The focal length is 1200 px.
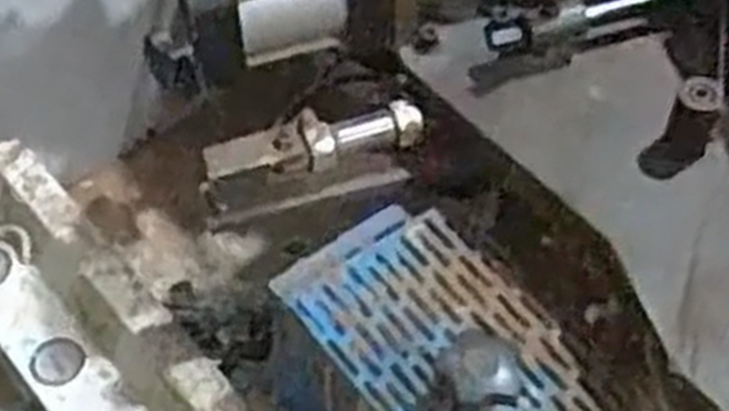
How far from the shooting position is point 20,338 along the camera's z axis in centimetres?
90.3

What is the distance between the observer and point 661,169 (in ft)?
2.33

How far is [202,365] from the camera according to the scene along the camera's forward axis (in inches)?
33.46

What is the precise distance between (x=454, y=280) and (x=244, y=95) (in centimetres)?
33.6

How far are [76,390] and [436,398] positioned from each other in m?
0.31

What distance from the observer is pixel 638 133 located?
71.5 cm

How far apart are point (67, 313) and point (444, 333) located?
347 millimetres

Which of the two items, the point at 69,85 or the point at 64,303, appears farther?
the point at 69,85

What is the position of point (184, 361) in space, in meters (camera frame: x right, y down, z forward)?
(-0.130, 0.112, 0.857)

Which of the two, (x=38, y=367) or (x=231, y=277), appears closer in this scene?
(x=38, y=367)

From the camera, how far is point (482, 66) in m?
0.76

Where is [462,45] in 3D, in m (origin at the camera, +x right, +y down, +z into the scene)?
(0.061, -0.100, 0.768)

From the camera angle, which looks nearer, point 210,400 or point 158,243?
point 210,400

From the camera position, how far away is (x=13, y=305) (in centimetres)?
92.3

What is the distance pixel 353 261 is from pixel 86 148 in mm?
376

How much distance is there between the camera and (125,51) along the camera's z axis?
1.03 meters

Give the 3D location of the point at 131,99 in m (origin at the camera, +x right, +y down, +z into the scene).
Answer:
(-0.202, -0.093, 1.038)

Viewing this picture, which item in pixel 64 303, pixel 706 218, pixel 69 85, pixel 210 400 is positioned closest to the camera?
pixel 706 218

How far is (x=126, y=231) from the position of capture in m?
1.09

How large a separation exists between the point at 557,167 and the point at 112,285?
1.195ft

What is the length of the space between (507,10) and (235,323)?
385 millimetres

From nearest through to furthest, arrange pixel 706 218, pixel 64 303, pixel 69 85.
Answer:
1. pixel 706 218
2. pixel 64 303
3. pixel 69 85

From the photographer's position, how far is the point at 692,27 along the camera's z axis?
722 mm
